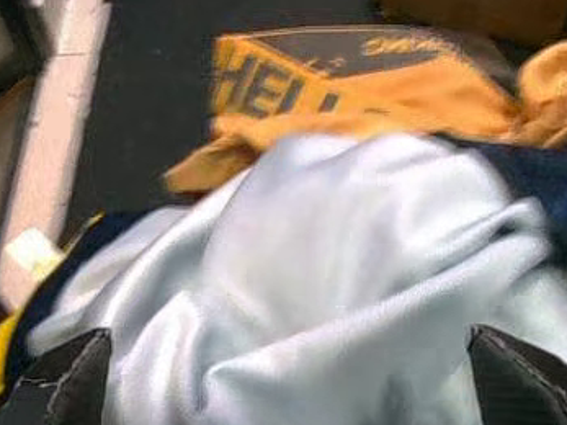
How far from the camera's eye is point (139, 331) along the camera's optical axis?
158 mm

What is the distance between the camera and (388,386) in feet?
0.511

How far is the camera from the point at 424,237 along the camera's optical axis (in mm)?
166

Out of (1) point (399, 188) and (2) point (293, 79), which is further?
(2) point (293, 79)

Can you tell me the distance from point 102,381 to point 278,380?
0.162 feet

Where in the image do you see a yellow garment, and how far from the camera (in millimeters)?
(365, 82), 291 millimeters

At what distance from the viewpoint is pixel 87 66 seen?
3.490ft

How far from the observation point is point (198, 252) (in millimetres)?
173

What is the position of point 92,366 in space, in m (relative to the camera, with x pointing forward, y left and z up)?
(0.102, 0.030, -0.025)

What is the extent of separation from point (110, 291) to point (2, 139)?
0.906 m

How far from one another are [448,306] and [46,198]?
33.28 inches

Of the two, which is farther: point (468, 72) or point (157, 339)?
point (468, 72)

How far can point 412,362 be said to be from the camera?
0.517 ft

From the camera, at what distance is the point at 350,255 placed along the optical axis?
16.3 cm

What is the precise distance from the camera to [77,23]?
3.681ft

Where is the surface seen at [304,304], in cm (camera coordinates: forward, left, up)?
(15.8, -0.5, -2.2)

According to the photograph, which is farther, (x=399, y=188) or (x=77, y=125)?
(x=77, y=125)
